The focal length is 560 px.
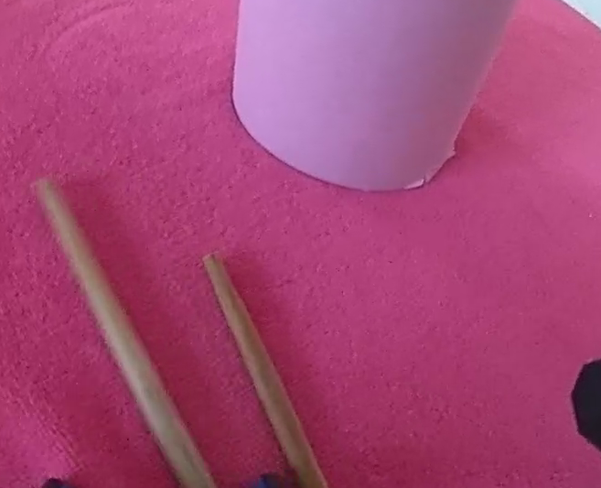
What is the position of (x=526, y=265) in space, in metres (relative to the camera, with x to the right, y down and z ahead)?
(0.078, 0.004, 0.183)

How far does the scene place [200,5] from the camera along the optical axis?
0.24 metres

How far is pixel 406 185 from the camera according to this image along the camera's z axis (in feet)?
0.62

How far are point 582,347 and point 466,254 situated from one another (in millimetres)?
50

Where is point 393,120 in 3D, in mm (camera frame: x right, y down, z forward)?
(29, -37, 166)

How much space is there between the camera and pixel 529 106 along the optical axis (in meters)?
0.24

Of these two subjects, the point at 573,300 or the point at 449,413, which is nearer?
the point at 449,413

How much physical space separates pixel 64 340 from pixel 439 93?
12.6 cm

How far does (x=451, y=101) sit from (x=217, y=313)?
0.10 metres

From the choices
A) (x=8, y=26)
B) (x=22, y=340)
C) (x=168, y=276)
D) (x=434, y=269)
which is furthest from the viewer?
(x=8, y=26)

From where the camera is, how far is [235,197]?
0.17 meters

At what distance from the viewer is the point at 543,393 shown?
0.15 metres

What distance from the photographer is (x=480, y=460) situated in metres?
0.14

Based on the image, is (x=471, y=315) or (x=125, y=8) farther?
(x=125, y=8)

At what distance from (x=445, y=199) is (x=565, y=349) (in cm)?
6.3

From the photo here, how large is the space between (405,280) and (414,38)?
0.227 ft

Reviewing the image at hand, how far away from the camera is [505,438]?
14.4 cm

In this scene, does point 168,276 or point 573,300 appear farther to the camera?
point 573,300

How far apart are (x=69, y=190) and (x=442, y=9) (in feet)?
0.39

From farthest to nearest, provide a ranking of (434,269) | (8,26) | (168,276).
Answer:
(8,26)
(434,269)
(168,276)

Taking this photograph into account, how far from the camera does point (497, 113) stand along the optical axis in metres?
0.23

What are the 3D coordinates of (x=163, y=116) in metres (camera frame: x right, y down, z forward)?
(-0.045, -0.045, 0.188)

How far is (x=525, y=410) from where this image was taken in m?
0.15
